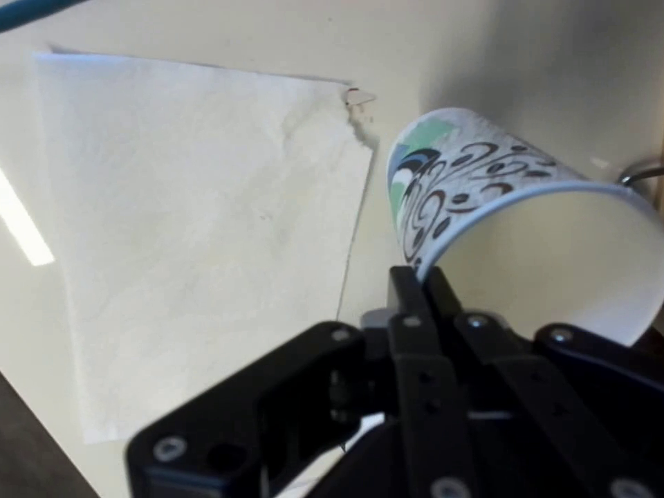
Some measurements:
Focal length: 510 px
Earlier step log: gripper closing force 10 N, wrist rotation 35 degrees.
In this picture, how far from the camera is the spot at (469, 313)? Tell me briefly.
0.133 m from the camera.

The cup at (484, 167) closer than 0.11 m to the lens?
no

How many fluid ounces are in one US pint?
There are 16 US fluid ounces in one US pint.

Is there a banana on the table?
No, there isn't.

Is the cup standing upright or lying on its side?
Lying on its side

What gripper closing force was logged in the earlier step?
10 N

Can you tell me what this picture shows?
A black gripper reaches over a pale table where a patterned paper cup lies beside a white sheet that looks like a napkin or paper towel.

